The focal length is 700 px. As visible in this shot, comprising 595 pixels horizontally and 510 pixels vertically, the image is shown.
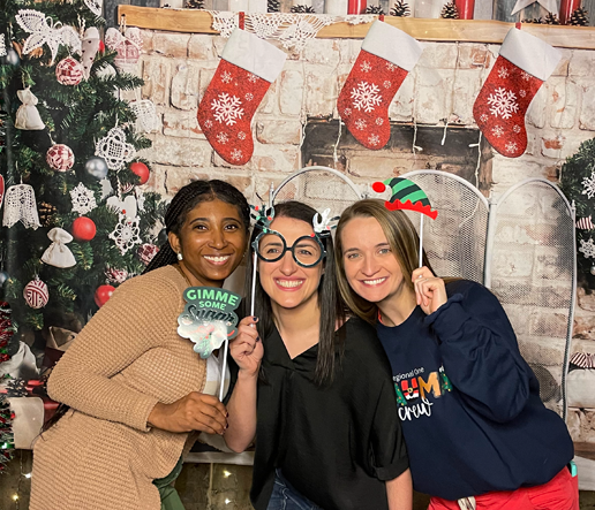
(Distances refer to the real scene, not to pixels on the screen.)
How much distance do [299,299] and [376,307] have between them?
27 centimetres

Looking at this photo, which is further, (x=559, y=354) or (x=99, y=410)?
(x=559, y=354)

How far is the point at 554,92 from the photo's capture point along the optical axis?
271cm

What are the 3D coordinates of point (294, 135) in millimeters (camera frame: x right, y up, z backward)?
(-11, 465, -2767)

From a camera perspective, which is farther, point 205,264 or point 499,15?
point 499,15

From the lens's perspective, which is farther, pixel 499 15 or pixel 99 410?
pixel 499 15

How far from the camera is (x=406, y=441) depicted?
6.63ft

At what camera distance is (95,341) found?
2.01 m

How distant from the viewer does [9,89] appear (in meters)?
2.74

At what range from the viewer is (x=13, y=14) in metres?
2.72

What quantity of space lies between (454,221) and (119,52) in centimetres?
144

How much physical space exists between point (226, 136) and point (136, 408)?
1222 millimetres

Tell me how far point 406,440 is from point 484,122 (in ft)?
4.34

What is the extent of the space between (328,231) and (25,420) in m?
1.57

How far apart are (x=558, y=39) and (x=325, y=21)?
879 mm

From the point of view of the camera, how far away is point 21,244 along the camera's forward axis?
2.79m

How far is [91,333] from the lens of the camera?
203 centimetres

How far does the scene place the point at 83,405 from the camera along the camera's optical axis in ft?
6.43

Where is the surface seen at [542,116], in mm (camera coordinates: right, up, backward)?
(938, 527, -2721)

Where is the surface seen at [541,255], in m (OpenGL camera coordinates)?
(0.95, 0.00, -2.74)

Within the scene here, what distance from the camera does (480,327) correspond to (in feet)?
6.10
